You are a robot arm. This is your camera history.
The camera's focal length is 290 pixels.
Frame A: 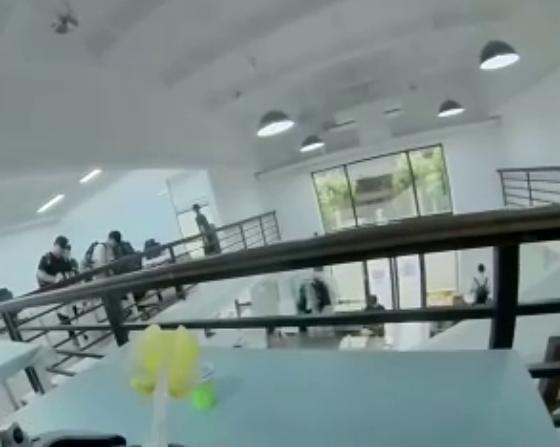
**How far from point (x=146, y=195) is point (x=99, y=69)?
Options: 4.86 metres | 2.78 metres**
2.78 metres

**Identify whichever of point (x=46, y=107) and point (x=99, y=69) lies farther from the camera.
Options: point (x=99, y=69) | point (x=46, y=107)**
point (x=99, y=69)

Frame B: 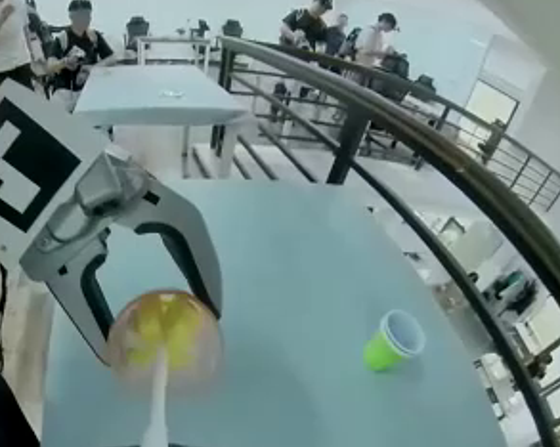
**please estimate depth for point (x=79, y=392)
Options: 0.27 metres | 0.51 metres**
0.27 metres

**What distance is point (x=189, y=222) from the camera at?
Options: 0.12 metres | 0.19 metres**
0.19 metres

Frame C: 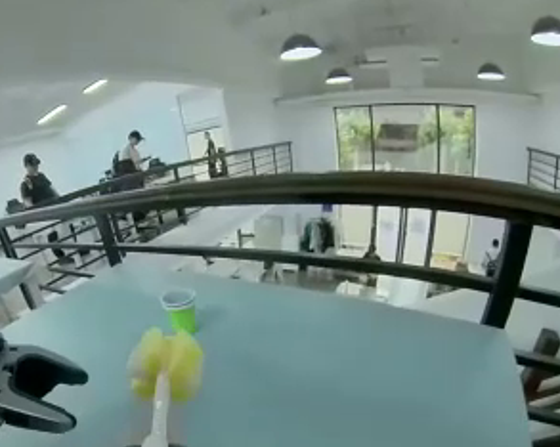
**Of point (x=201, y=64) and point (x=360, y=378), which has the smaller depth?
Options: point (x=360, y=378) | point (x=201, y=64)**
point (x=360, y=378)

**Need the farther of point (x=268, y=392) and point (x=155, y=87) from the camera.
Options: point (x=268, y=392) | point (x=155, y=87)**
point (x=155, y=87)

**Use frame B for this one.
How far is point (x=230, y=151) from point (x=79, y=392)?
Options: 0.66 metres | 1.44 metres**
1.44 metres

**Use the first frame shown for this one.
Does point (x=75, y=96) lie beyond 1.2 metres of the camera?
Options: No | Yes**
Yes

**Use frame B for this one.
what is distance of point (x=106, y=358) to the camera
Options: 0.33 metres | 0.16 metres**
0.16 metres

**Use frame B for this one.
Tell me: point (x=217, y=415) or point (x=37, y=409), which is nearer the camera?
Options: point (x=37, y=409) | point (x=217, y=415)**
point (x=217, y=415)

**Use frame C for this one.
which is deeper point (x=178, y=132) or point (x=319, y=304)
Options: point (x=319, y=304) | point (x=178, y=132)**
point (x=178, y=132)

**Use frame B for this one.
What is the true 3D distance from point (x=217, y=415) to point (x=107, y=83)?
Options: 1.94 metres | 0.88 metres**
1.94 metres

